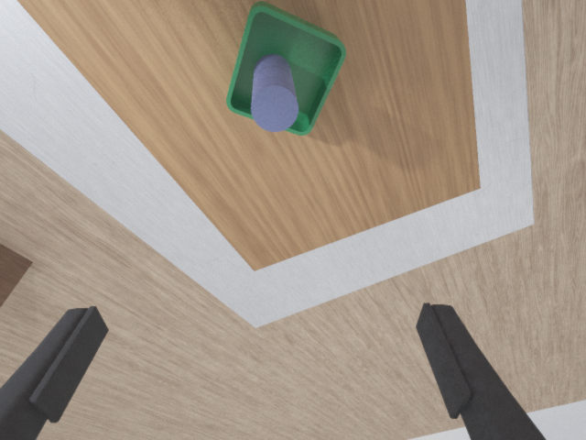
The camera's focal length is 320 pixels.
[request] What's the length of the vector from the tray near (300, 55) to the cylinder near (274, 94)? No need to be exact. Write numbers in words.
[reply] nine centimetres
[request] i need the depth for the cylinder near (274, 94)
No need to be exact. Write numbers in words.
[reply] twenty-four centimetres
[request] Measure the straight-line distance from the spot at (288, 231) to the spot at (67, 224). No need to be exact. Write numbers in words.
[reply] one hundred twenty-seven centimetres
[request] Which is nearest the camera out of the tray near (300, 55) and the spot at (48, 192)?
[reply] the tray near (300, 55)
